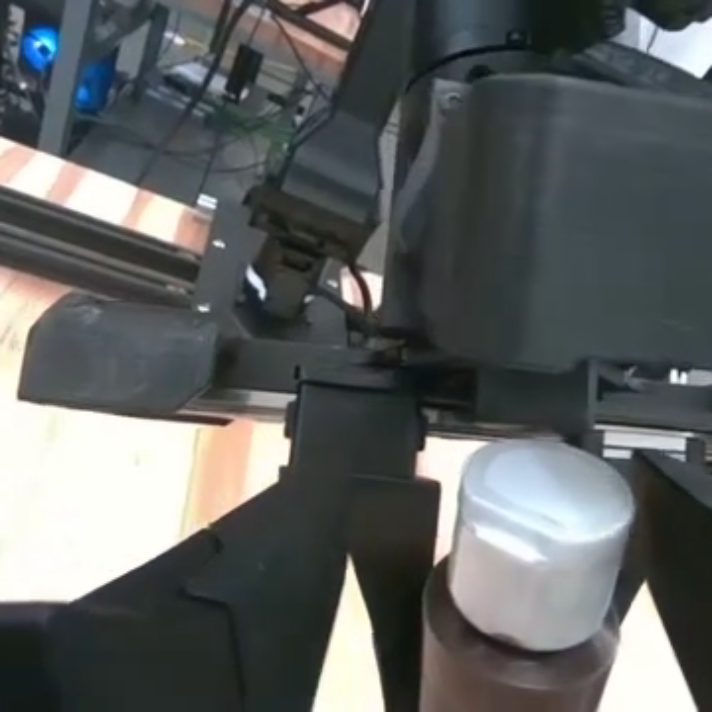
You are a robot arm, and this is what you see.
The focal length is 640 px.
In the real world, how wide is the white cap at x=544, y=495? Best guess: 2.4 cm.
